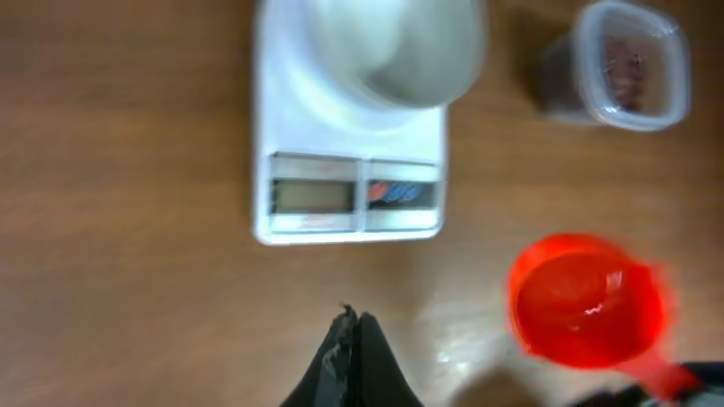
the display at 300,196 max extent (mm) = 59
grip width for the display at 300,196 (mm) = 23
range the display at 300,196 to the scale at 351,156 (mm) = 49
